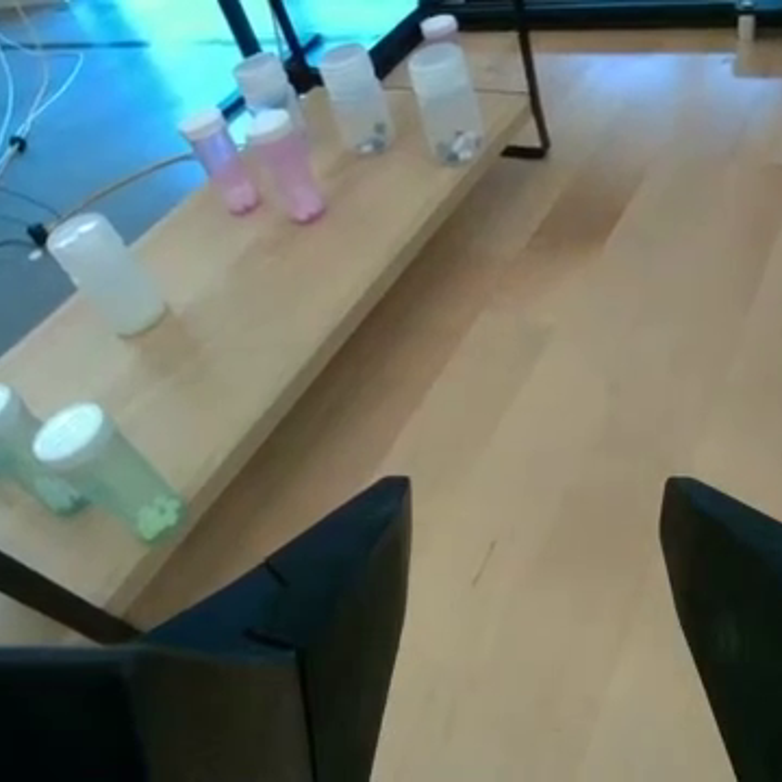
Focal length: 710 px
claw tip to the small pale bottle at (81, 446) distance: 20.4cm.
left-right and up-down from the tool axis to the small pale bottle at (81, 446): 14.9cm to the left; 4.6cm down.
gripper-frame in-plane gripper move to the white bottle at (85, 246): 21.0cm to the left; 0.6cm up.
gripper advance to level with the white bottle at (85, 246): 26.7cm.
